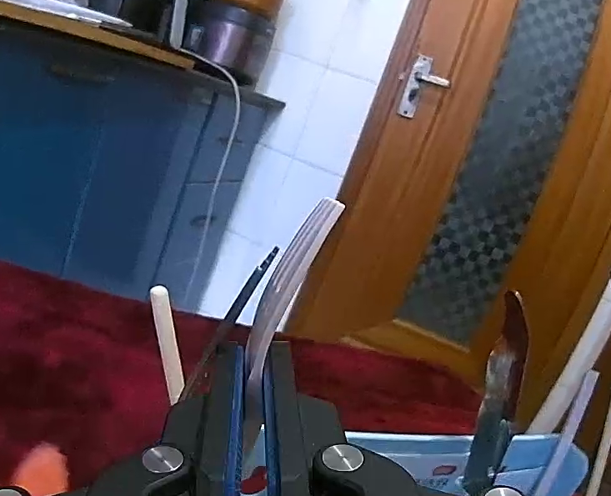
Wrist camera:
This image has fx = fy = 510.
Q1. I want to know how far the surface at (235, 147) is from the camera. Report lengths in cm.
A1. 140.0 cm

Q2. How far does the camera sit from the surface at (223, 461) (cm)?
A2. 8.5 cm

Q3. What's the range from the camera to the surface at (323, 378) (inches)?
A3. 16.5 in

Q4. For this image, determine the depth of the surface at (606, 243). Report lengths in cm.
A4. 132.8 cm

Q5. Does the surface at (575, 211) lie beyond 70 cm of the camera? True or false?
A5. True

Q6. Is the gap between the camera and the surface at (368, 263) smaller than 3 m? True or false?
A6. True

